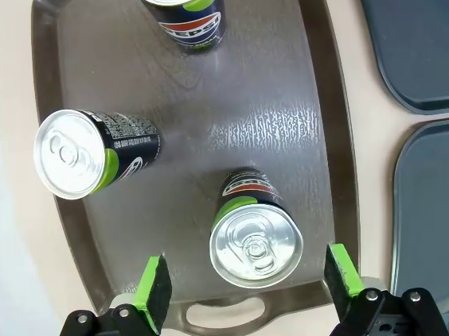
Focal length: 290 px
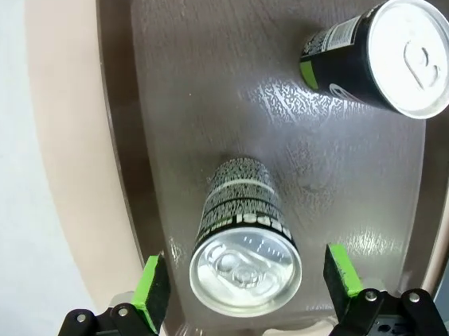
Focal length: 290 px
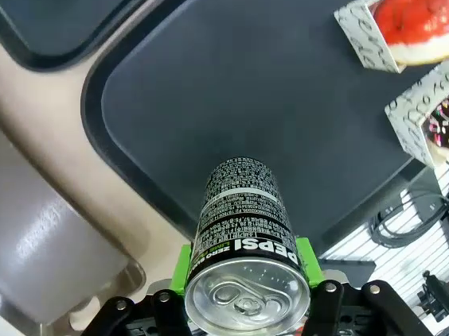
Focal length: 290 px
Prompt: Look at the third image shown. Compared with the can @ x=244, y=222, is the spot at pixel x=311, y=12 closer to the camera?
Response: No.

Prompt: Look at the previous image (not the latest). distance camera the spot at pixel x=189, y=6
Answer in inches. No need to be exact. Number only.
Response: 7

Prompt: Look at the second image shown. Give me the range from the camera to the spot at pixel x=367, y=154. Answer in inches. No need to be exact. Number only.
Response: 9

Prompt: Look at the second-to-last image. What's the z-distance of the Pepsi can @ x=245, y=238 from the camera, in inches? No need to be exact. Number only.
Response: 5

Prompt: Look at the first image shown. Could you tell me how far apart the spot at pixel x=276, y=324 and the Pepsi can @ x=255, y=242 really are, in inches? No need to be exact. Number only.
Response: 8

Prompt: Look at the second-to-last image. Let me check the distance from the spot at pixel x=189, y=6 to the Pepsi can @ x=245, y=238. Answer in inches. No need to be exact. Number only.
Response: 7

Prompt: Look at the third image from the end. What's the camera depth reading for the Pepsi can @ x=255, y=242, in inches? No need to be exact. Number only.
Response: 6

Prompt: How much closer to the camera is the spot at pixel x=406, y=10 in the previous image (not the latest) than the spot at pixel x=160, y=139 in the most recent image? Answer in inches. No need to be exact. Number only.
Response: 6

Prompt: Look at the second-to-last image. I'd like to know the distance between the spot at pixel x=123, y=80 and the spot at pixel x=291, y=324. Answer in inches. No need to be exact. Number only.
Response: 12

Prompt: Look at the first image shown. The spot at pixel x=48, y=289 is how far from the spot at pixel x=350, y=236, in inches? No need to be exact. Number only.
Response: 14

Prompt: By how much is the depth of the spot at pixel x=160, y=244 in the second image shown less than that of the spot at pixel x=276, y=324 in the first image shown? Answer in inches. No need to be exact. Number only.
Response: 2

